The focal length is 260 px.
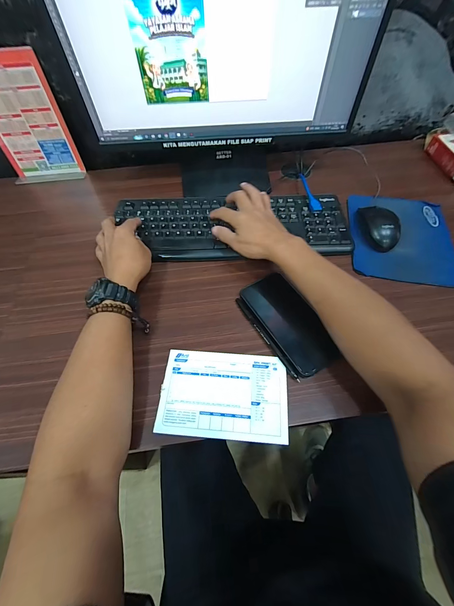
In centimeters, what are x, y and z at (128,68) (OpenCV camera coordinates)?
(-16.5, -39.1, 43.5)

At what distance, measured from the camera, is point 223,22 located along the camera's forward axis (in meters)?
0.386

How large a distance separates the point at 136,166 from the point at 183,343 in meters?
0.483

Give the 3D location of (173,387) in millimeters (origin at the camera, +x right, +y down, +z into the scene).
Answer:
(-70, 112, 344)

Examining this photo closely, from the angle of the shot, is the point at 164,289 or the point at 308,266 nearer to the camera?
the point at 308,266

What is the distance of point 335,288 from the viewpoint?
310mm

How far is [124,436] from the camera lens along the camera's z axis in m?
0.295

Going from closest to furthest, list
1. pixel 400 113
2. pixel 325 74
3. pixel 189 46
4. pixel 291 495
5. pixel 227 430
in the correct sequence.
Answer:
pixel 227 430 < pixel 189 46 < pixel 325 74 < pixel 400 113 < pixel 291 495

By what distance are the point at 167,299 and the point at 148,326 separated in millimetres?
68

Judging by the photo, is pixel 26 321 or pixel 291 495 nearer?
pixel 26 321

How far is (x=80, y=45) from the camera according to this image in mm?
395

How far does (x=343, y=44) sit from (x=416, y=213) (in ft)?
1.024

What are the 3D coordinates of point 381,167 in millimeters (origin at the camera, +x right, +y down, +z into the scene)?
(381, -333, 640)

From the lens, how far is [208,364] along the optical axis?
359 mm

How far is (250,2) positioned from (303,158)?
0.908 feet

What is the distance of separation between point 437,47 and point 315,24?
35.2 cm

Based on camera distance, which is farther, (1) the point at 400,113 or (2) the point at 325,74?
(1) the point at 400,113

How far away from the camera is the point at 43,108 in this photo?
514 mm

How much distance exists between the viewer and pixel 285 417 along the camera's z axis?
0.323 meters

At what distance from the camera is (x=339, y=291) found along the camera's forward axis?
0.307 meters

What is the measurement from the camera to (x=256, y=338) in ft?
1.241

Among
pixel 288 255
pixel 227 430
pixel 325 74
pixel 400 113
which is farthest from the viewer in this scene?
pixel 400 113

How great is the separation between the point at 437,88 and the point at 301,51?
0.423 meters
